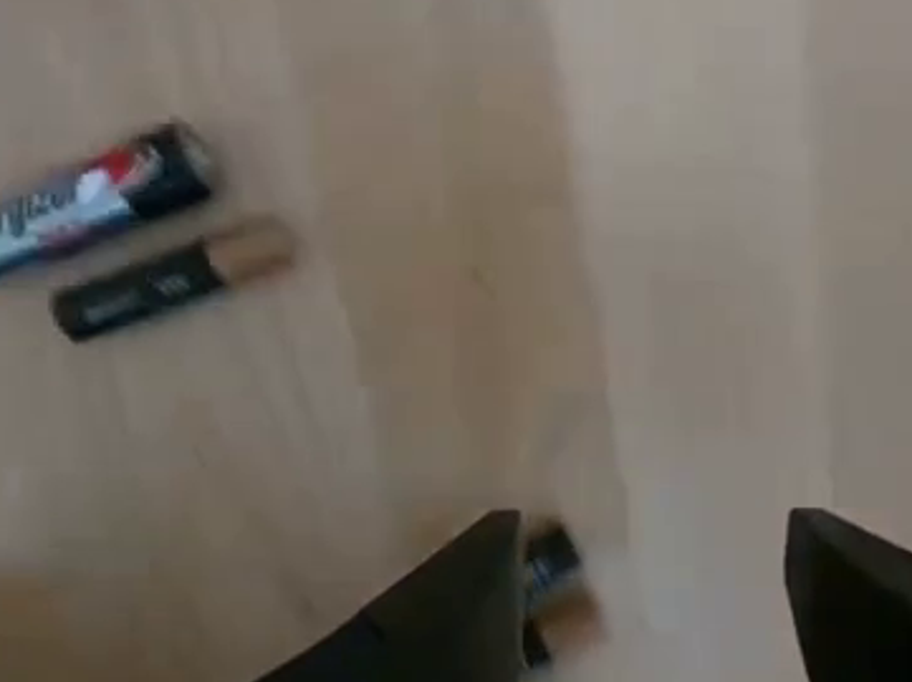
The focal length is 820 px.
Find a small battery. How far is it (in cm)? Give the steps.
Pixel: (150, 178)
Opposite edges: (51, 178), (79, 248)
Span in the image = sqrt((79 - 51)**2 + (248 - 178)**2) = 75 px
True span ~ 1.3 cm
Depth = focal length * true span / span in the image = 820 * 1.3 / 75 = 14.2 cm
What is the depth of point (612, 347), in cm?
16.4
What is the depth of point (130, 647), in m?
0.172
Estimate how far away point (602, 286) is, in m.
0.161
